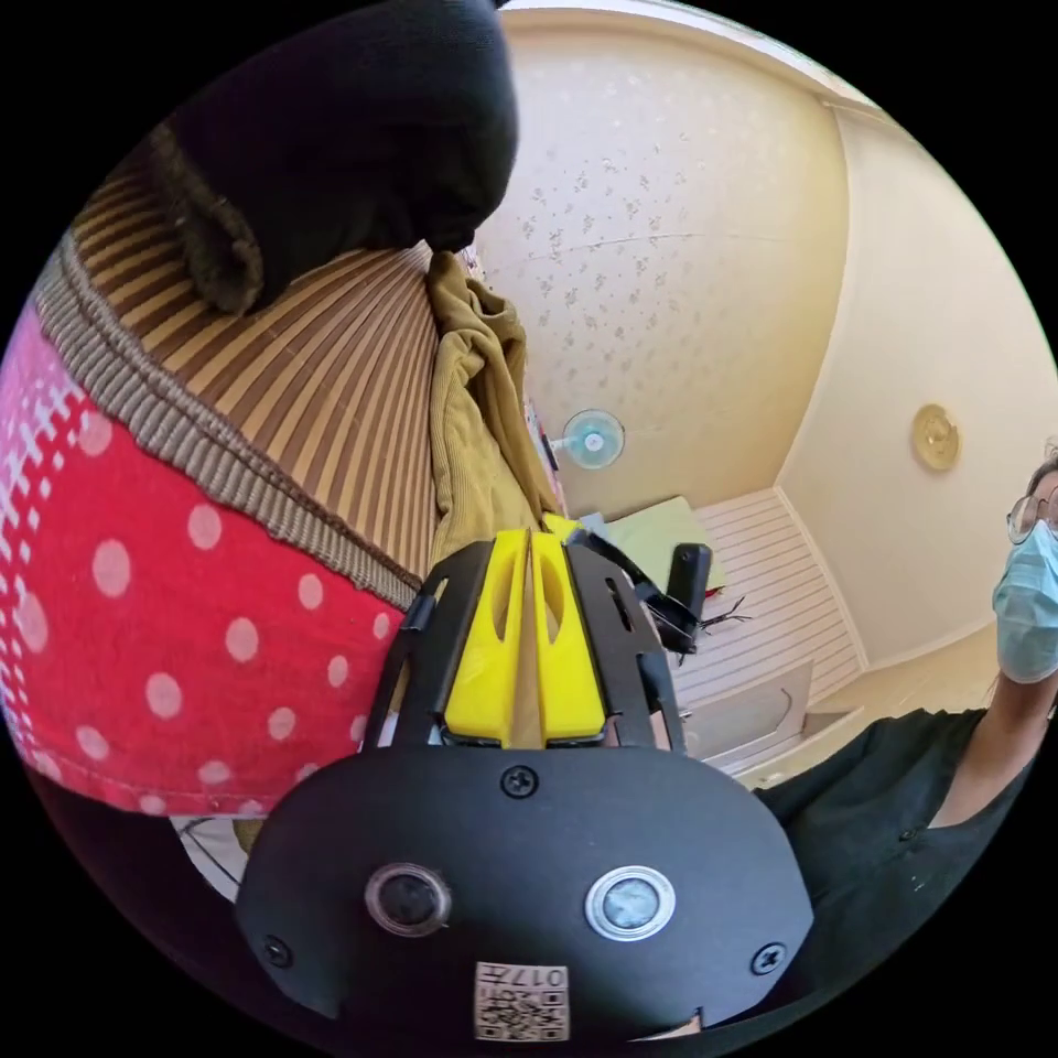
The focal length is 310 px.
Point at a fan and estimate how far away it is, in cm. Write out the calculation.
Pixel: (593, 439)
Opposite edges: (574, 462), (612, 415)
Apparent size = √((612 - 574)² + (462 - 415)²) = 60 px
True size ≈ 38.8 cm
Distance from the camera = focal length · true size / apparent size = 310 · 38.8 / 60 = 200.5 cm
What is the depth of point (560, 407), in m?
2.00
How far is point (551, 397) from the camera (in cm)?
192.1
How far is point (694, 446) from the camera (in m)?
2.45
